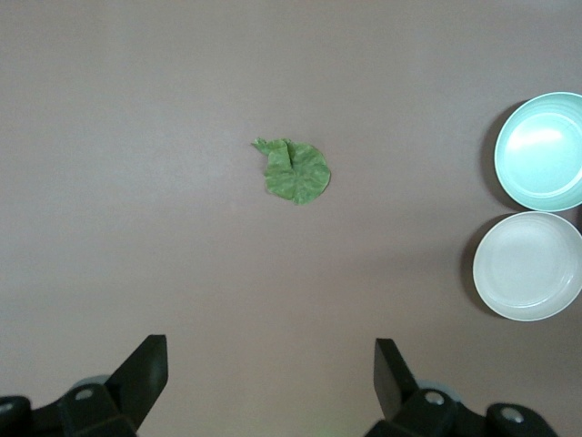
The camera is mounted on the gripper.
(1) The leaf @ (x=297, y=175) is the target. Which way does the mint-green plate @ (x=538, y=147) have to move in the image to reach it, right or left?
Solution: Left
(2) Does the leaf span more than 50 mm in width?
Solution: Yes
